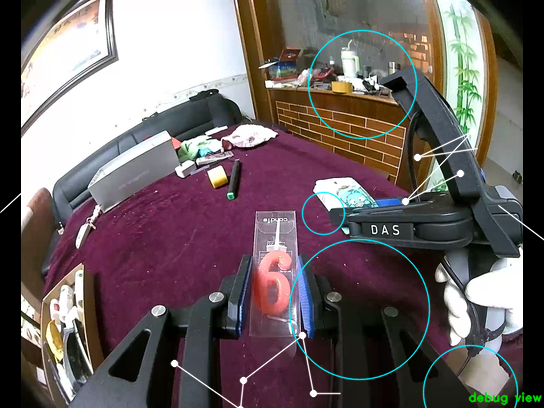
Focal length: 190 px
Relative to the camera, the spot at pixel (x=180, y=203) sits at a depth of thirty-eight centimetres.
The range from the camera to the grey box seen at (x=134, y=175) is forty-two centimetres.
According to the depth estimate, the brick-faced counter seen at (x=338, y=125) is ninety-one centimetres from the camera.
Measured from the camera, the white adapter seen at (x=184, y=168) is forty-five centimetres away.
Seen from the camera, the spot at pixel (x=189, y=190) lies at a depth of forty-one centimetres.
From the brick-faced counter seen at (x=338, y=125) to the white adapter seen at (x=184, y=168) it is eighty-two centimetres.
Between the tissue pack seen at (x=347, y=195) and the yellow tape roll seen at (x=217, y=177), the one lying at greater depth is the yellow tape roll.
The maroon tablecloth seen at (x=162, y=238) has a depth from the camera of thirty centimetres.
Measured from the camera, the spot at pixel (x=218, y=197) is thirty-seven centimetres away.
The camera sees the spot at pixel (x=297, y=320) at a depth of ten centimetres.
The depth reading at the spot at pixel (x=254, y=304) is ten centimetres.
